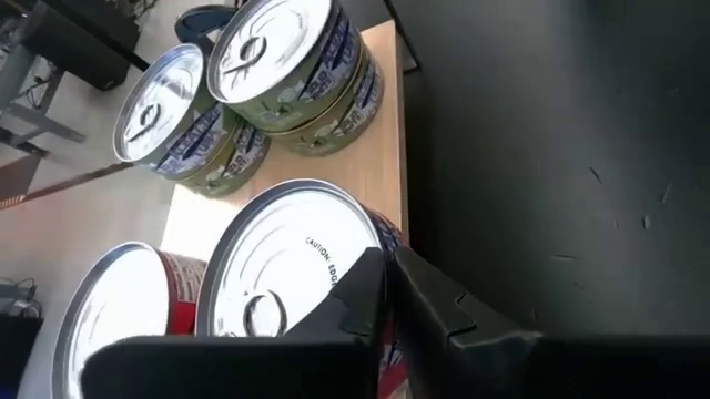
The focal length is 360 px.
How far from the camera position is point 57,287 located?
207.7cm

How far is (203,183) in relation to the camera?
24.2 cm

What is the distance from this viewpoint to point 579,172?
0.641ft

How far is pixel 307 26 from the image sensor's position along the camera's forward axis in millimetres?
176

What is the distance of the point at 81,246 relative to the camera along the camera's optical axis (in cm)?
210.3

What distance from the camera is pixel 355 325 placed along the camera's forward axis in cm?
6.1

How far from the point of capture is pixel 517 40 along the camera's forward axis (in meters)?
0.24

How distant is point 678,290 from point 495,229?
8.3 cm

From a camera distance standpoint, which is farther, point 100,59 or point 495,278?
point 100,59

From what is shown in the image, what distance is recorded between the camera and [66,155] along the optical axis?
2.70 m

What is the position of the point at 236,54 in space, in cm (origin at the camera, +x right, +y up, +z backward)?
(-6.7, 8.3, -19.8)

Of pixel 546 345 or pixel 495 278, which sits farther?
pixel 495 278

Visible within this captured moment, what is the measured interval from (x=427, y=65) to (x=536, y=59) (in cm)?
7.6

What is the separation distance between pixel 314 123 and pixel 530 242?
0.442ft

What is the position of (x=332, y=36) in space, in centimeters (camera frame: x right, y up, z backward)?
(-1.2, 8.2, -17.6)

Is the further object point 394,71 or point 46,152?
point 46,152

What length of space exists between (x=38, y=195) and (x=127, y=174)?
1.17 meters

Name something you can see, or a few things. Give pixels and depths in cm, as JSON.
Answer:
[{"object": "silver-lidded tin", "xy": [282, 266], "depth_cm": 13.5}, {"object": "red-sided tin", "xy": [117, 299], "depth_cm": 17.5}]
